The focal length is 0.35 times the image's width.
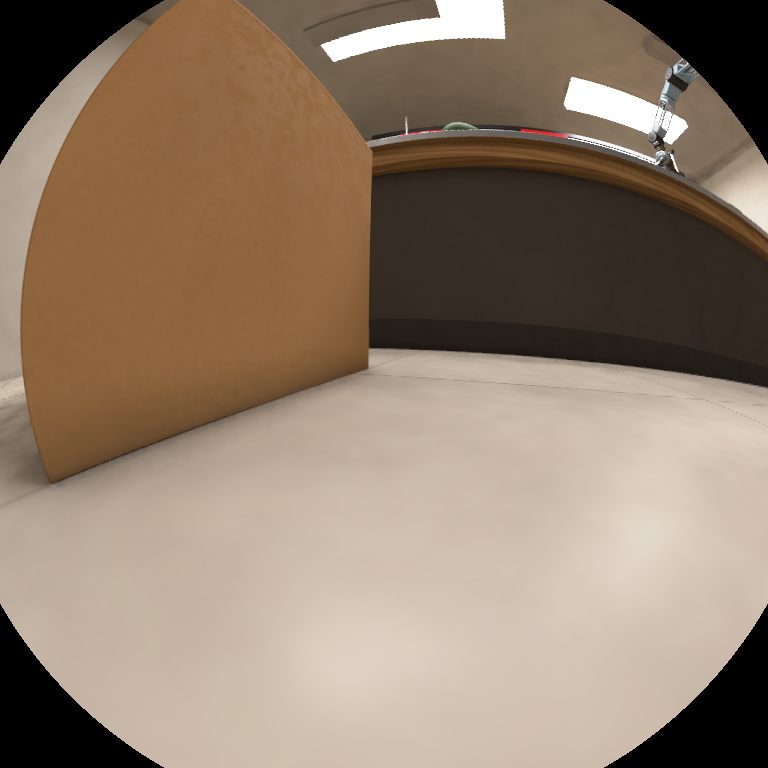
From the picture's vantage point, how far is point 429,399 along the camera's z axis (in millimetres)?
247

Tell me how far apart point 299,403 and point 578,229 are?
113.3cm

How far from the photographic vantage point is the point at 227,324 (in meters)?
0.17

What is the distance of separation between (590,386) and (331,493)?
399mm

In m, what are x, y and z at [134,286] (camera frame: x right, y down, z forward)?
(-0.141, -0.055, 0.096)

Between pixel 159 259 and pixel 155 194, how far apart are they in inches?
1.75

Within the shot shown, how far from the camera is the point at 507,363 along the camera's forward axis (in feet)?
1.95

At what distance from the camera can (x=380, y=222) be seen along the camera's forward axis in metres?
0.96

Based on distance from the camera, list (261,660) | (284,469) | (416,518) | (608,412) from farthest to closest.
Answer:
(608,412), (284,469), (416,518), (261,660)

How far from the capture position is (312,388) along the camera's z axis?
0.29 meters

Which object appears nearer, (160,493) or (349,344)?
(160,493)

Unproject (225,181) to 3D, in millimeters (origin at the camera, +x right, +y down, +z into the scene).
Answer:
(-121, -154, 136)

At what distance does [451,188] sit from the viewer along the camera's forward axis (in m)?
0.84

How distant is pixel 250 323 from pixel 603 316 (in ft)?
3.63

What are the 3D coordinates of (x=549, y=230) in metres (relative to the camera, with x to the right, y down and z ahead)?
(0.625, -0.580, 0.755)

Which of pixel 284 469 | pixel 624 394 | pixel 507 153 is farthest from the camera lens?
pixel 507 153

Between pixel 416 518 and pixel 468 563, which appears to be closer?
pixel 468 563

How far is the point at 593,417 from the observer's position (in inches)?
7.03

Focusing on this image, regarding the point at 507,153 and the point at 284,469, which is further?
the point at 507,153

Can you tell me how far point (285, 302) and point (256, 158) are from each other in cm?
14.5

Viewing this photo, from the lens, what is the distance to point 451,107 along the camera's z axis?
200.3 cm

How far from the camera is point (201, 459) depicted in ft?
0.36

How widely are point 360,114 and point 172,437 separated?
4.19 meters
